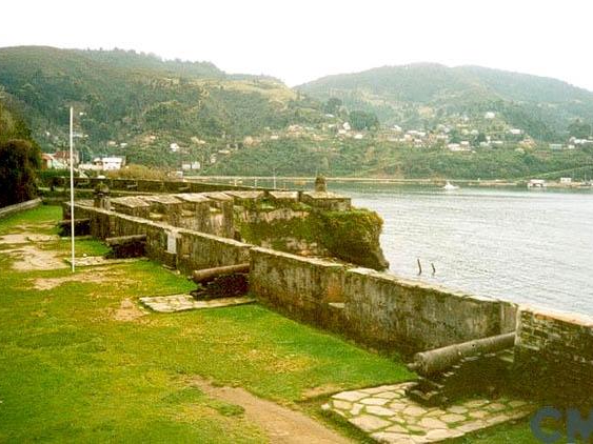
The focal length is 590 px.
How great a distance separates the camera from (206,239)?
1124 cm

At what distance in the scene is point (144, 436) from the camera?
14.9ft

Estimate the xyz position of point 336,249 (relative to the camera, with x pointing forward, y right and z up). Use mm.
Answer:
(26039, 1781, -1244)

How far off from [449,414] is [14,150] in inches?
1325

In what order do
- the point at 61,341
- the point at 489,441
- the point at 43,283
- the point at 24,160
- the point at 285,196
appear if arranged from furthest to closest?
the point at 24,160, the point at 285,196, the point at 43,283, the point at 61,341, the point at 489,441

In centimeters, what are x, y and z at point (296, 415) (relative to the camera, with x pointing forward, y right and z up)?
(507, 0, -167)

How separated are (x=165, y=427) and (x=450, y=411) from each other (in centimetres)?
238

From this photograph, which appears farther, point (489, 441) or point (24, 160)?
point (24, 160)

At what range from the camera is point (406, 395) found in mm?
5355

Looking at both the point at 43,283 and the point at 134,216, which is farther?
the point at 134,216

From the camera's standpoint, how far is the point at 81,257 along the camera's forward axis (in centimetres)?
1413

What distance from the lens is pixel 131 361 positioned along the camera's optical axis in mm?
6426

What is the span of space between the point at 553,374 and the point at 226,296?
5.73 m

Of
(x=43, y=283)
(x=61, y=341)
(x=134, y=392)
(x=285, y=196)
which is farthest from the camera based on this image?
(x=285, y=196)

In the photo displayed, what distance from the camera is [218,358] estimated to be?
6.57 meters

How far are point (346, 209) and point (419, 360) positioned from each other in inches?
825

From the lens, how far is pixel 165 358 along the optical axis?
21.5ft

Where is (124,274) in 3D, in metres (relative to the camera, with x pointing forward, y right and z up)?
(11.89, -3.48, -1.06)

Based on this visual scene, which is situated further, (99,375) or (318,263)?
(318,263)

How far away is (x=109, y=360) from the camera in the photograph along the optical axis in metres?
6.44

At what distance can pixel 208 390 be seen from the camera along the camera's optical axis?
18.4 feet

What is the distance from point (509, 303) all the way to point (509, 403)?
3.13 ft

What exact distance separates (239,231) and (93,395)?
16.5m
